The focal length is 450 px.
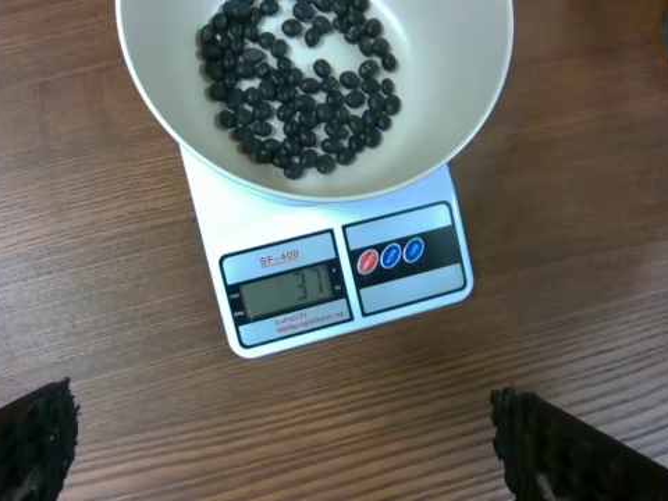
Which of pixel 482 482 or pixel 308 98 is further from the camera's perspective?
pixel 482 482

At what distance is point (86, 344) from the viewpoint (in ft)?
0.84

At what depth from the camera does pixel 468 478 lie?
290 millimetres

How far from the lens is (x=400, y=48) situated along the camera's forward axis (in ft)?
0.84

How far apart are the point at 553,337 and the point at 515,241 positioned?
2.65 inches

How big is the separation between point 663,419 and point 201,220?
327 millimetres

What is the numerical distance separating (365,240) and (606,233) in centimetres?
17.3

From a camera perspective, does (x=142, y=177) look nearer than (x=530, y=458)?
No

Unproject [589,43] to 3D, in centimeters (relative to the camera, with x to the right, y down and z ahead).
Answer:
(17.7, -14.4, 32.8)

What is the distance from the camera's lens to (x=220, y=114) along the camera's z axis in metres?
0.23

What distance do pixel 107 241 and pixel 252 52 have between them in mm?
139

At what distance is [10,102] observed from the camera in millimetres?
257

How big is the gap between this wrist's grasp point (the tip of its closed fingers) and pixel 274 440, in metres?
0.20

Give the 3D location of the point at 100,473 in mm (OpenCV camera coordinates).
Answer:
(-136, 131, 251)

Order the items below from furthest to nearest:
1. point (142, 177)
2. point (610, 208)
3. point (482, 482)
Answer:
point (610, 208), point (482, 482), point (142, 177)

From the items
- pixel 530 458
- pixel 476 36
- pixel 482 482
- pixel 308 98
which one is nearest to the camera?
pixel 530 458

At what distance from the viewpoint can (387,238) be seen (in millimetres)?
269

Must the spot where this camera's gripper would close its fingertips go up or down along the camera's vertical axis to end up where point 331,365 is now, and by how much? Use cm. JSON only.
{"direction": "down", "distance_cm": 3.7}

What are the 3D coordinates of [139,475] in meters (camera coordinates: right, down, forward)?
(-0.114, 0.132, 0.255)

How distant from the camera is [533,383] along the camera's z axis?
11.89 inches

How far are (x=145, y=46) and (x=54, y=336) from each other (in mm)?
174

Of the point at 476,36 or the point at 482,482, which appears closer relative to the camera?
the point at 476,36

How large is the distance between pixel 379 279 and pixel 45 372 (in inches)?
8.01

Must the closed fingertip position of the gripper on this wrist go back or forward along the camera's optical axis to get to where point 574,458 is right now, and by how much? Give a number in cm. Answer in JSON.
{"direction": "back", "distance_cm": 1.7}

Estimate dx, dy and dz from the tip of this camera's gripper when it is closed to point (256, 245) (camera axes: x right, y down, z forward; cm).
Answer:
(-3.5, -3.7, 15.9)

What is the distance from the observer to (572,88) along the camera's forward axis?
1.060 feet

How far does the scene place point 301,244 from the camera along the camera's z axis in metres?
0.26
